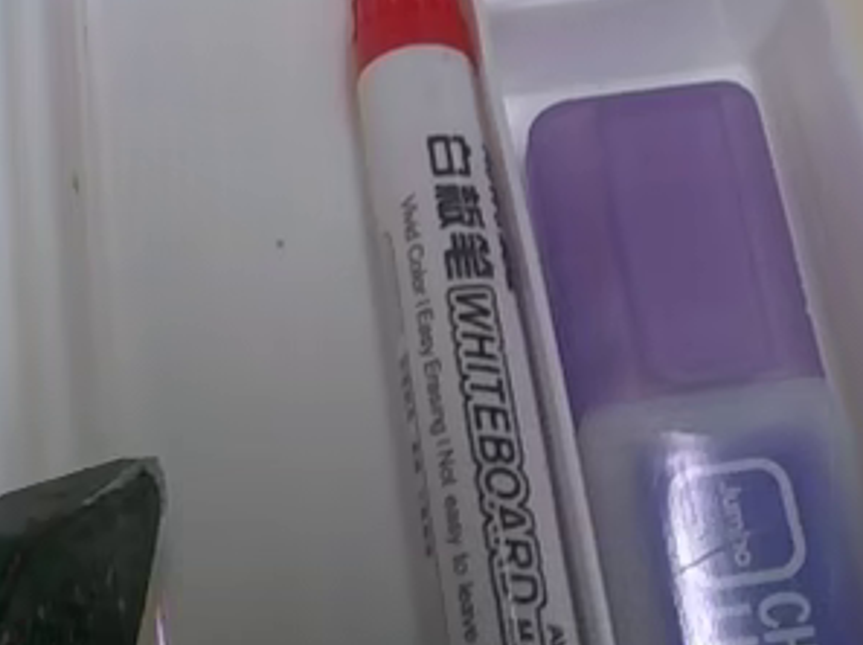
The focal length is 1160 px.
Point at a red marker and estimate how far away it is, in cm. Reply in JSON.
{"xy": [463, 565], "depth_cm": 10.6}
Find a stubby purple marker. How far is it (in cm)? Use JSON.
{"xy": [724, 565], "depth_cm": 10.4}
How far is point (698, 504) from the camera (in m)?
0.105
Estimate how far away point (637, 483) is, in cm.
10.6
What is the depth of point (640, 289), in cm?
11.1
